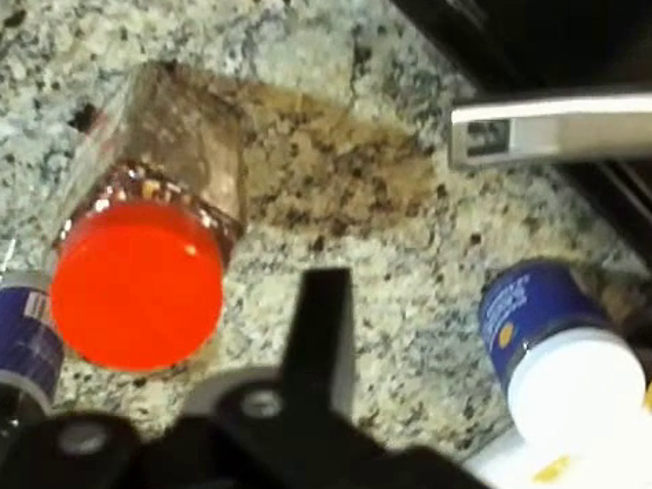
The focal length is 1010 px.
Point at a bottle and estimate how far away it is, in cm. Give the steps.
Location: (153, 188)
Edges: (69, 206), (241, 232)
Apparent size = √((241 − 69)² + (232 − 206)²) = 174 px
Actual size ≈ 6.0 cm
Depth = focal length × actual size / apparent size = 1010 × 6.0 / 174 = 34.8 cm
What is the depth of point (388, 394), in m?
0.560
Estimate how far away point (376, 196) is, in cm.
50.3
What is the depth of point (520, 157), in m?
0.317
